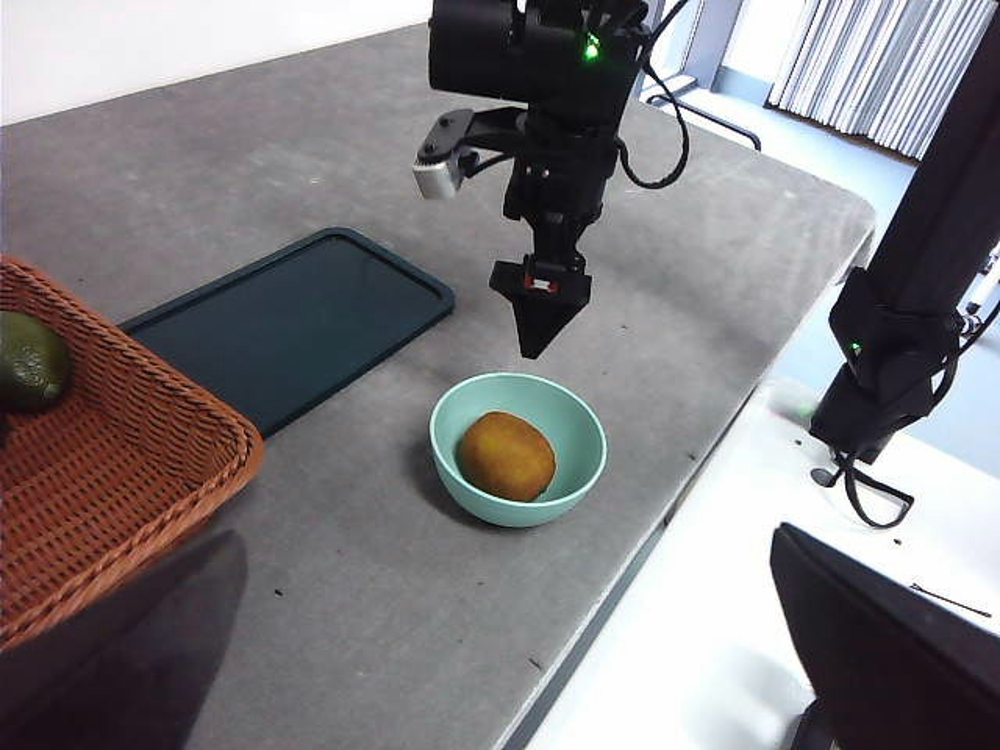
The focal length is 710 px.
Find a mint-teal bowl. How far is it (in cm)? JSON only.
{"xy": [574, 433], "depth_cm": 50.6}
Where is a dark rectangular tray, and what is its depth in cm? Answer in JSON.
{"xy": [297, 324], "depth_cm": 59.5}
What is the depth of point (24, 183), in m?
0.680
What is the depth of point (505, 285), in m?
0.501
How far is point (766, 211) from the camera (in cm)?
89.7
